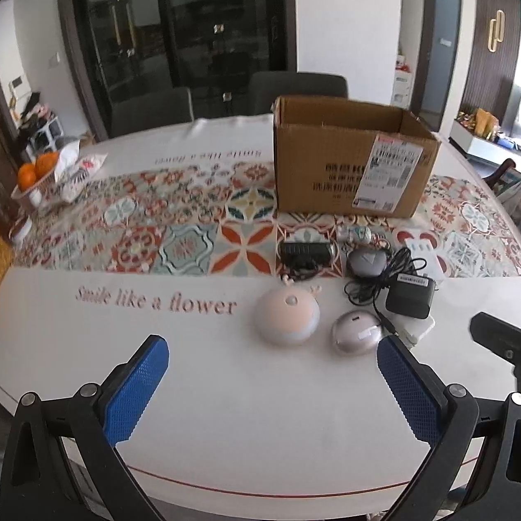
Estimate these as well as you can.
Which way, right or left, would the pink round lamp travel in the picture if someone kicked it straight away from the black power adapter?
left
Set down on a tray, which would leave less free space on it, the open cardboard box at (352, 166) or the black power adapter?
the open cardboard box
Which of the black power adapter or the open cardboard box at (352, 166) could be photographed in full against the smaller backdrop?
the black power adapter
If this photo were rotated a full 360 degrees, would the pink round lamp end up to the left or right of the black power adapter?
left
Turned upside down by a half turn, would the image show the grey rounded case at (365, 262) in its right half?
no
